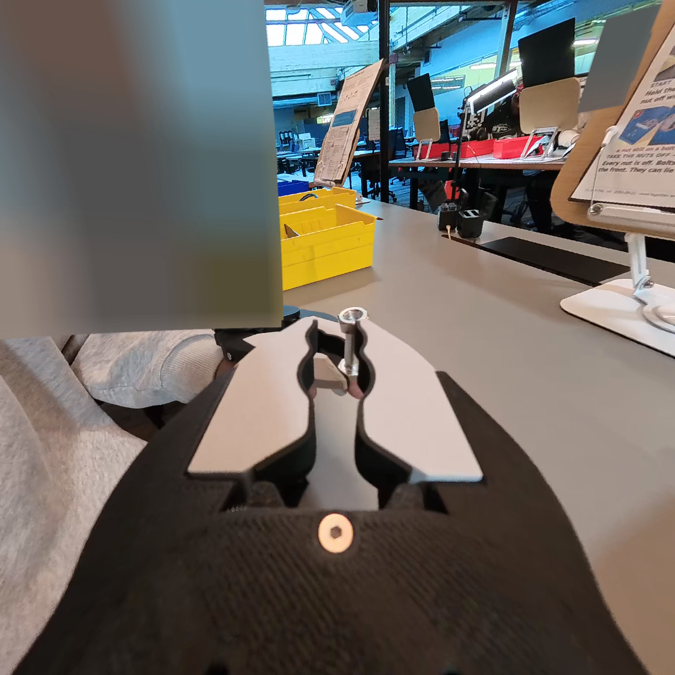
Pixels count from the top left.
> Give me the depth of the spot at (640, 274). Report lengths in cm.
Maybe 38.7 cm.
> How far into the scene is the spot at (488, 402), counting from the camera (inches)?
Looks like 11.6 in.
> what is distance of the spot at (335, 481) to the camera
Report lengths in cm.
Somewhere near 24.4 cm.
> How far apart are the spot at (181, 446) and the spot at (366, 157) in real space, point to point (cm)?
Close to 478.5 cm.
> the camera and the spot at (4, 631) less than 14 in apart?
yes
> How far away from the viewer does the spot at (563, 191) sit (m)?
Depth: 0.365 m.
